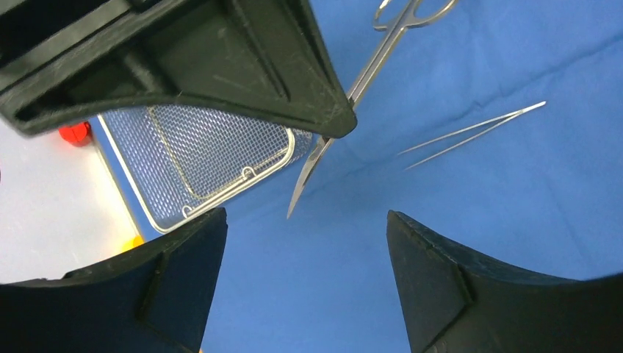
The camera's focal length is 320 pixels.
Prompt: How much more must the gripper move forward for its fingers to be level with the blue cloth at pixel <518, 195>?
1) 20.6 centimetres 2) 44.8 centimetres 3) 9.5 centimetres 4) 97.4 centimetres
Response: 3

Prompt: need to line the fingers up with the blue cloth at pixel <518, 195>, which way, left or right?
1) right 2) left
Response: 1

